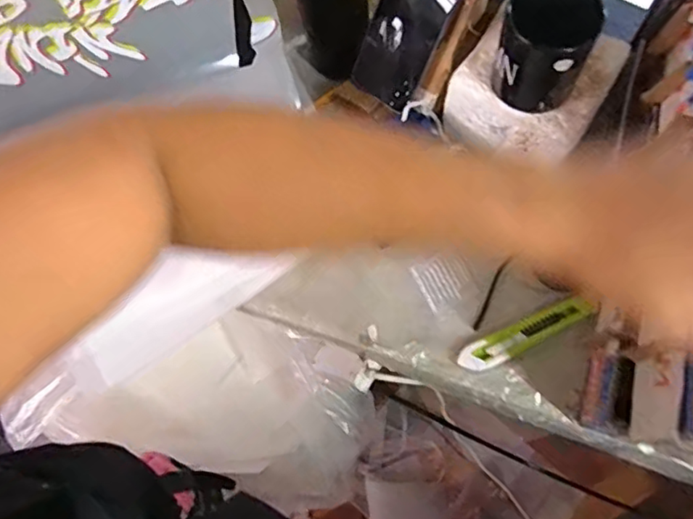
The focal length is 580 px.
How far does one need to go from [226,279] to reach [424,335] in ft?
0.718

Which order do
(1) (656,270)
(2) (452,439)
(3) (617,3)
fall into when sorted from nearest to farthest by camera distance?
(1) (656,270), (3) (617,3), (2) (452,439)

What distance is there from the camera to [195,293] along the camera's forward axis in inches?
24.46

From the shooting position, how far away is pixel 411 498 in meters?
1.247

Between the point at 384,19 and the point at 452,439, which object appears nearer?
the point at 384,19

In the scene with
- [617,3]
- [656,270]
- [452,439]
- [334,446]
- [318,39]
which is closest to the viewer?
[656,270]

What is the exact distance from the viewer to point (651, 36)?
0.572 meters

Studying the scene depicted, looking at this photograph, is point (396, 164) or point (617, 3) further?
point (617, 3)

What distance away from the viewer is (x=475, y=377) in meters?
0.586

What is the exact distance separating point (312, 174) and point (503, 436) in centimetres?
115.1

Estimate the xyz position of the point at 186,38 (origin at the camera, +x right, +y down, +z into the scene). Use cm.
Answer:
(-13.8, -19.2, 49.6)

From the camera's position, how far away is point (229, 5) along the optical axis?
1.663ft

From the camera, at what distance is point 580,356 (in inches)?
22.74

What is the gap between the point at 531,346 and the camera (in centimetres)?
58.3

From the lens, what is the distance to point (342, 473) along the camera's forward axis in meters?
0.801

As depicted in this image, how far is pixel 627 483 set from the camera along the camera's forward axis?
123.6 centimetres

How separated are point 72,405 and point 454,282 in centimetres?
55.0

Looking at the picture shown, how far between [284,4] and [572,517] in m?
1.150

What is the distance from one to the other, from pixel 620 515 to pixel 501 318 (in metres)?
0.858

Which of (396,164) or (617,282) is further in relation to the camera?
(396,164)

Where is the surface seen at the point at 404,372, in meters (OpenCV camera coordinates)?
(0.061, 0.117, 0.611)

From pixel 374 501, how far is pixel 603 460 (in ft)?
1.638

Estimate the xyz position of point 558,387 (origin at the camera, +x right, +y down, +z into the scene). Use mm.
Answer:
(211, 127, 576)
